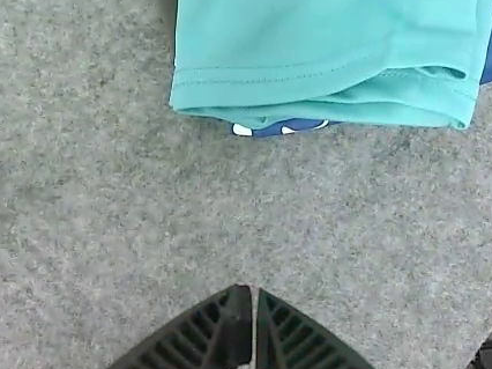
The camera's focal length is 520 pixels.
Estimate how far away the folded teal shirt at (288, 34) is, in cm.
22.2
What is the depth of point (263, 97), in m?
0.224
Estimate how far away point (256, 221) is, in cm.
27.6
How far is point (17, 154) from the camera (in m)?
0.264
